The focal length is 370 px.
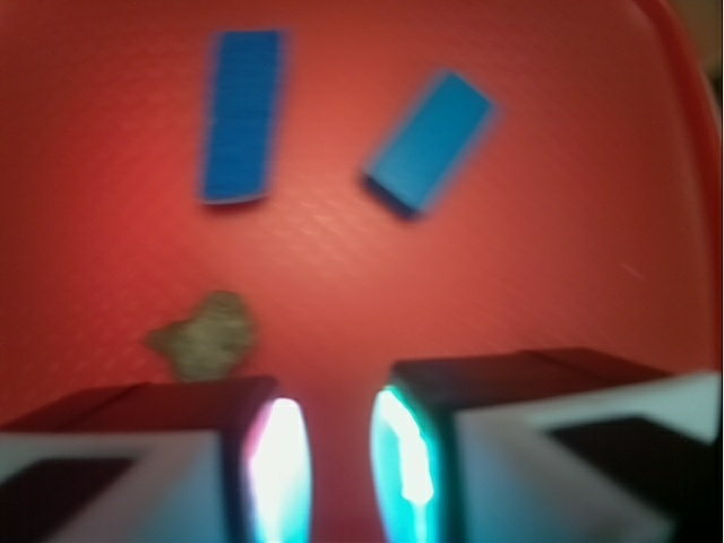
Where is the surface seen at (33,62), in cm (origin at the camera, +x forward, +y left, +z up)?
(14.2, 13.3, 9.2)

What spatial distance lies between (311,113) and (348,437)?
13.4 cm

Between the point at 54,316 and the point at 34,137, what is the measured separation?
74 mm

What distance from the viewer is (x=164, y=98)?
14.9 cm

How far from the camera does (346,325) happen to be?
15.2 centimetres

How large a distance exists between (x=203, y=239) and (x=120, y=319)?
0.045 metres

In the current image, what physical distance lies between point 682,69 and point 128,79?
0.273m

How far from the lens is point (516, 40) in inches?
6.61

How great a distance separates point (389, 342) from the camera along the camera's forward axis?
15.3 centimetres

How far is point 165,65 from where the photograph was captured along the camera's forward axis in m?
0.149

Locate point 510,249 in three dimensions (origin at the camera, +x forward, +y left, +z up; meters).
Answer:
(0.162, -0.073, 0.012)

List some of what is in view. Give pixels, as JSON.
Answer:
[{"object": "rock", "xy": [208, 335]}]

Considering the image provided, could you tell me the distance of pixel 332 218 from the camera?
0.154 meters

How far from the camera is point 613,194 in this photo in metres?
0.169

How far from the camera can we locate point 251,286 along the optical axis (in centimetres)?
14.9
